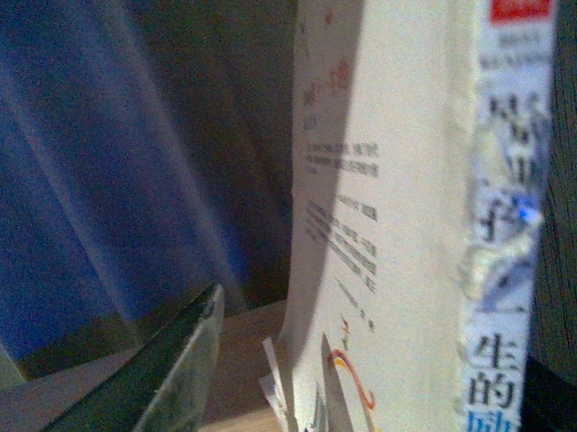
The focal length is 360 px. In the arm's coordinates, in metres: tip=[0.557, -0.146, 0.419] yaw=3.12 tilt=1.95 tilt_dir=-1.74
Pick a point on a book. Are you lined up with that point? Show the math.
Book: pixel (397, 226)
Going straight down, the gripper lands at: (335, 343)
Error right in the picture ≈ 0.019 m
Error up in the picture ≈ -0.030 m (measured parallel to the ground, though from here the point appears above the landing spot)
Picture right, in the arm's axes = (cos(yaw), sin(yaw)) = (cos(3.12), sin(3.12)) = (-1.000, 0.022)
Picture up, in the arm's axes = (-sin(yaw), cos(yaw)) = (-0.022, -1.000)
Move = error right * picture right + error up * picture up = 0.019 * (-1.000, 0.022) + (-0.030) * (-0.022, -1.000) = (-0.018, 0.030) m
New position = tip + move = (0.557, -0.146) + (-0.018, 0.030) = (0.539, -0.116) m
Distance to move = sqrt((-0.018)^2 + 0.030^2) = 0.035 m
Lined up (within 0.02 m)? 0.035 >= 0.02, so no
